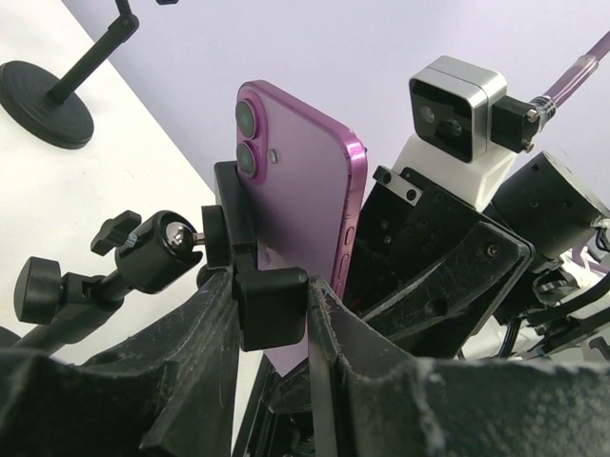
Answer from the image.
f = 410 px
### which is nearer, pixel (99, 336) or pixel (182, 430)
In the comparison between pixel (99, 336) and pixel (182, 430), the closer to the camera is pixel (182, 430).

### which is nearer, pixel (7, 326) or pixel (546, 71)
In the comparison between pixel (7, 326) and pixel (546, 71), the closer to the camera is pixel (7, 326).

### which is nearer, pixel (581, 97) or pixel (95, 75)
In the comparison between pixel (581, 97) and pixel (95, 75), the closer to the camera is pixel (95, 75).

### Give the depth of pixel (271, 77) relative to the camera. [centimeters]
Seen from the camera, pixel (271, 77) lies at a depth of 70.0 centimeters.

